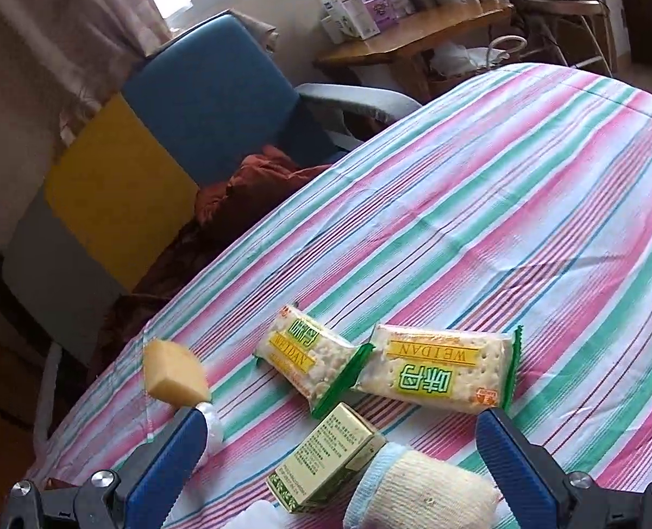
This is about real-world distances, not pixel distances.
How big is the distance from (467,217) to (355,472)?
0.732ft

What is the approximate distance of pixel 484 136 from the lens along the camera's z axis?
336 mm

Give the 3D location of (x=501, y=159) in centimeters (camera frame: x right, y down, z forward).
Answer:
(17.7, -11.4, 29.8)

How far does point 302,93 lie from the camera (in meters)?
0.861

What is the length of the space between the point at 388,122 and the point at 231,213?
31.0 centimetres

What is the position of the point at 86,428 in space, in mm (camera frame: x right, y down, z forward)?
(-388, 242, 382)

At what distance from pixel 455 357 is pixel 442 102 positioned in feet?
1.320

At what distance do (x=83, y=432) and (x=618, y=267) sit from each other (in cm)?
69.0

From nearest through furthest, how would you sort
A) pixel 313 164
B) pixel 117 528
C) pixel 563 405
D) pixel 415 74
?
1. pixel 117 528
2. pixel 563 405
3. pixel 415 74
4. pixel 313 164

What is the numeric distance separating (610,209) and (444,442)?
22.9 cm

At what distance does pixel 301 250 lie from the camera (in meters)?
0.356

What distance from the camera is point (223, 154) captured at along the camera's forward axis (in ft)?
2.794

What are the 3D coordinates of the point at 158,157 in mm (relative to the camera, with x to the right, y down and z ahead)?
(-454, -305, 803)

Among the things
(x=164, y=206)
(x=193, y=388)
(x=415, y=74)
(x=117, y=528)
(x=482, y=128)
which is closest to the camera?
(x=117, y=528)

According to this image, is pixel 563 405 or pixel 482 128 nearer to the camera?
pixel 563 405

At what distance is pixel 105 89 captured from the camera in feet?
2.627

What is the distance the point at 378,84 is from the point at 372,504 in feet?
3.494

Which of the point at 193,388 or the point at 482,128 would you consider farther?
the point at 482,128

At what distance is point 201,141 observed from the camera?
32.40 inches

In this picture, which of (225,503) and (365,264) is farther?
(365,264)

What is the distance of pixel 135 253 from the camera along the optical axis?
87.3cm

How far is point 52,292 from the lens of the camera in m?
0.823

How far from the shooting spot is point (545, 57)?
1081 millimetres
